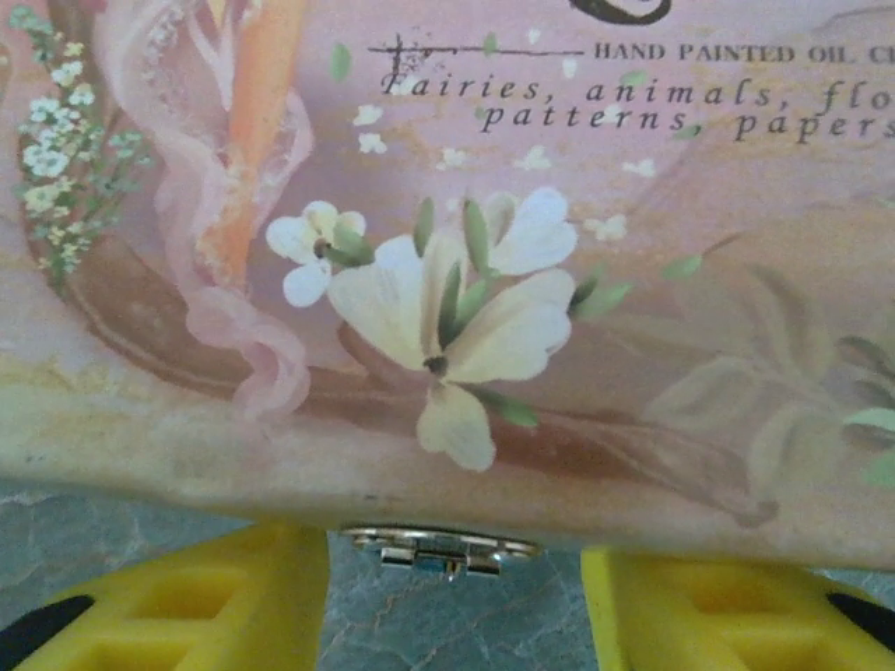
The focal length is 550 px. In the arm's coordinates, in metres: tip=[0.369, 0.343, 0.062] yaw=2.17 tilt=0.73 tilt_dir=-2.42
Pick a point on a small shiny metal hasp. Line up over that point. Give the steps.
Small shiny metal hasp: pixel (420, 543)
Going straight down, the gripper lands at: (455, 536)
Error right in the image: about -0.002 m
Error up in the image: about 0.001 m
Image right, in the arm's axes = (cos(yaw), sin(yaw)) = (cos(2.17), sin(2.17)) = (-0.564, 0.826)
Image up, in the arm's axes = (-sin(yaw), cos(yaw)) = (-0.826, -0.564)
Move = error right * image right + error up * image up = -0.002 * (-0.564, 0.826) + 0.001 * (-0.826, -0.564) = (0.000, -0.002) m
New position = tip + move = (0.369, 0.343) + (0.000, -0.002) = (0.369, 0.341) m
Length of the move = sqrt(0.000^2 + (-0.002)^2) = 0.002 m
Lined up before moving (within 0.02 m)? 0.002 < 0.02, so yes
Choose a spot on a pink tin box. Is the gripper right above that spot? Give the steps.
Pink tin box: pixel (462, 280)
Going straight down, the gripper lands at: (455, 536)
Error right in the image: about 0.005 m
Error up in the image: about 0.030 m
Image right, in the arm's axes = (cos(yaw), sin(yaw)) = (cos(2.17), sin(2.17)) = (-0.564, 0.826)
Image up, in the arm's axes = (-sin(yaw), cos(yaw)) = (-0.826, -0.564)
Move = error right * image right + error up * image up = 0.005 * (-0.564, 0.826) + 0.030 * (-0.826, -0.564) = (-0.028, -0.013) m
New position = tip + move = (0.369, 0.343) + (-0.028, -0.013) = (0.341, 0.330) m
Length of the move = sqrt((-0.028)^2 + (-0.013)^2) = 0.031 m
Lined up (within 0.02 m)? 0.031 >= 0.02, so no
